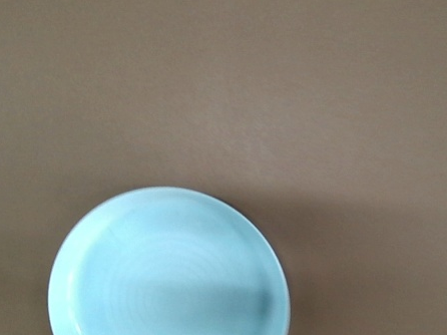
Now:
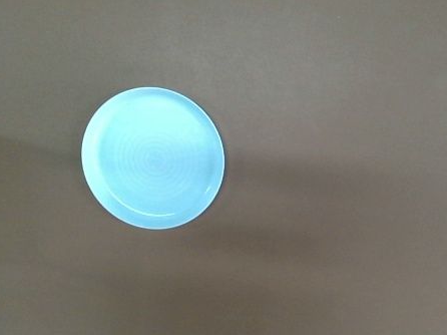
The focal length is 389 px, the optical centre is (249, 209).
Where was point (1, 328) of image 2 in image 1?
out of view
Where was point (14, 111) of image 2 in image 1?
out of view
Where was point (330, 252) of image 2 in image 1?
out of view
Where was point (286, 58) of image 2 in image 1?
[398, 148]
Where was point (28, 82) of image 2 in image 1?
out of view
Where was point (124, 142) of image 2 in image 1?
[122, 271]
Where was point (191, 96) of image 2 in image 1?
[238, 202]
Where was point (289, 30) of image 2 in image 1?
[405, 104]
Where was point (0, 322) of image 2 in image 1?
out of view
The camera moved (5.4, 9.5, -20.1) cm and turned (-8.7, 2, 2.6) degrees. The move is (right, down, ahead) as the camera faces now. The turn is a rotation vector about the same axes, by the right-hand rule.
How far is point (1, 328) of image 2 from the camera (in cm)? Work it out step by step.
Match in image 1: out of view, so can't triangulate
Depth ≈ 58.3 cm
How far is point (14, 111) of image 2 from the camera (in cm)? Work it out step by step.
Match in image 1: out of view, so can't triangulate
Depth ≈ 50.2 cm
